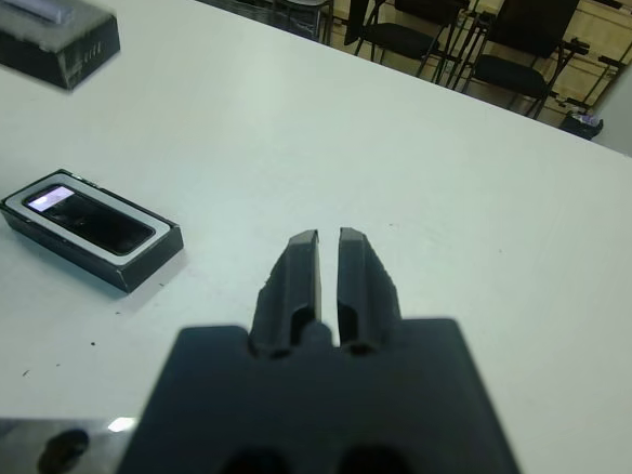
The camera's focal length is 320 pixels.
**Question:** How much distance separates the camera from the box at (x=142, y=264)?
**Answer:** The box at (x=142, y=264) appears at a camera distance of 20.1 centimetres.

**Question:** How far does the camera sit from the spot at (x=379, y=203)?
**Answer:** The spot at (x=379, y=203) lies at roughly 30.5 centimetres from the camera.

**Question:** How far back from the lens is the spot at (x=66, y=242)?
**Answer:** In camera coordinates, the spot at (x=66, y=242) has a depth of 19.7 centimetres.

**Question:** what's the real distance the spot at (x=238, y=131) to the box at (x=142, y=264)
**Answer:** The spot at (x=238, y=131) and the box at (x=142, y=264) sit about 20.5 centimetres from each other.

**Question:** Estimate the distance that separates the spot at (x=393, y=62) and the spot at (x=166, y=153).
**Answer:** The distance of the spot at (x=393, y=62) from the spot at (x=166, y=153) is about 250.0 centimetres.

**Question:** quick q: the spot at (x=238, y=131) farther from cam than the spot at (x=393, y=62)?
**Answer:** no

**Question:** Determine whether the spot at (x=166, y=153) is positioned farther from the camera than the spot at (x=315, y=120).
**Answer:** no

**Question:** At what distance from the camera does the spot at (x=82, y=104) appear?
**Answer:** The spot at (x=82, y=104) appears at a camera distance of 34.5 centimetres.

